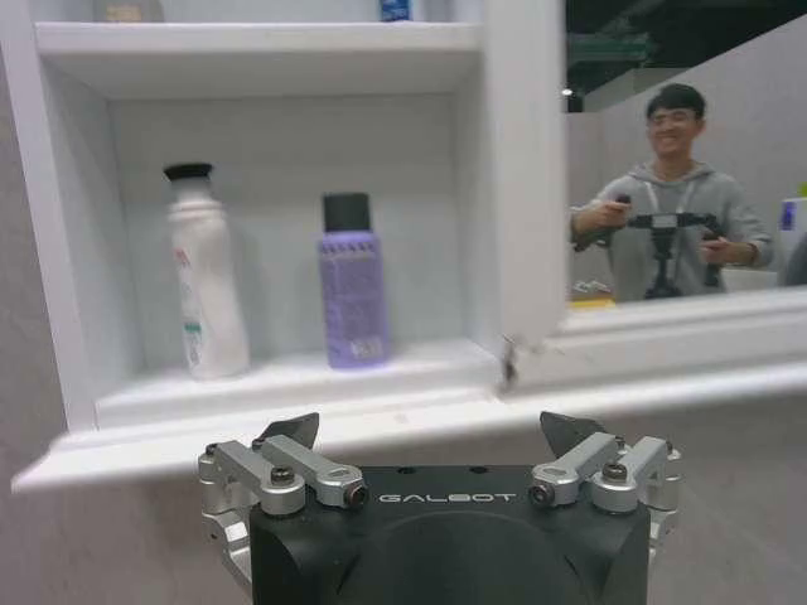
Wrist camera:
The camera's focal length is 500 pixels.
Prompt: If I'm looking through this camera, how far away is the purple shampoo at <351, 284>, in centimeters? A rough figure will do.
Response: About 33 centimeters from the camera.

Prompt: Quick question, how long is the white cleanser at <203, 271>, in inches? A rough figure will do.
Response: Around 5 inches long.

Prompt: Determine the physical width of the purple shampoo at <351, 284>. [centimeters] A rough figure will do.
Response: Close to 4 centimeters.

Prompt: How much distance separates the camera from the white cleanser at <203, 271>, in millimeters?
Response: It's roughly 320 millimeters from the lens.

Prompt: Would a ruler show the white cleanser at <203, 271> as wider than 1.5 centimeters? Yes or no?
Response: Yes

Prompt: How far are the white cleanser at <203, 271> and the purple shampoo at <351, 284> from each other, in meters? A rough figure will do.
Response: Roughly 0.10 meters in a straight line.

